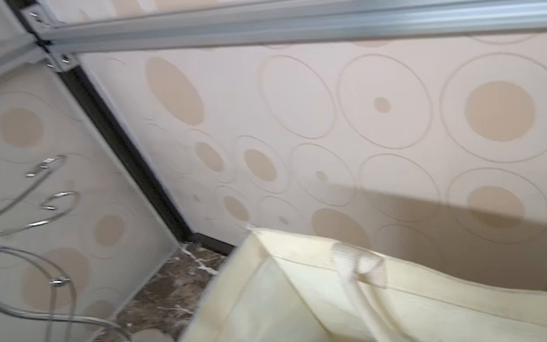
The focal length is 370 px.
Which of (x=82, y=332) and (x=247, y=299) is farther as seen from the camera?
(x=82, y=332)

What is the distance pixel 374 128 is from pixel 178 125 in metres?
0.353

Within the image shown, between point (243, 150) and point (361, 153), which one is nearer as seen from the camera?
point (361, 153)

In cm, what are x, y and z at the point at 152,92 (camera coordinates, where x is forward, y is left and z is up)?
(61.5, 17.6, 11.0)

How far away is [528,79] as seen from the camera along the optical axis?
0.864 feet

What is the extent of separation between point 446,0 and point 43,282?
749 millimetres

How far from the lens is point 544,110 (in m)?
0.268

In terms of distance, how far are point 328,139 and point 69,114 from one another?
1.608 ft

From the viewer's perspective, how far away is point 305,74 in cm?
40.5

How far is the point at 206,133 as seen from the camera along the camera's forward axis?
0.602m

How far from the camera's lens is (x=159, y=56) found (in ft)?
1.785

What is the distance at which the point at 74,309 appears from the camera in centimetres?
75.7

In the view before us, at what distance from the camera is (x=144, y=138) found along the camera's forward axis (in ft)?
2.421

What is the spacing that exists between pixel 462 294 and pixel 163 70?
1.567 ft

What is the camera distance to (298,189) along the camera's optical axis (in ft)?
1.797

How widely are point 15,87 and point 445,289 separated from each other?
681 millimetres

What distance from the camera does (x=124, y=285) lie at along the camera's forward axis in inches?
32.27

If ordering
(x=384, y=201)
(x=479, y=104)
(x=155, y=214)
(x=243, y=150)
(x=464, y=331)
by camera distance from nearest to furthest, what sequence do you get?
(x=464, y=331)
(x=479, y=104)
(x=384, y=201)
(x=243, y=150)
(x=155, y=214)

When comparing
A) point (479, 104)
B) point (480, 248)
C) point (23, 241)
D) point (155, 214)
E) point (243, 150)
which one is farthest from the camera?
point (155, 214)

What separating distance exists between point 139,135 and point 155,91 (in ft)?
0.505

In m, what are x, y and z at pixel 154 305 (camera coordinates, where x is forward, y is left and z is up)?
(0.733, 0.214, -0.236)

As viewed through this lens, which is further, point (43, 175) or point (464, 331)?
point (43, 175)

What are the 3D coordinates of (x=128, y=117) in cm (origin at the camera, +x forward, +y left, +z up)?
(71.7, 24.6, 8.6)
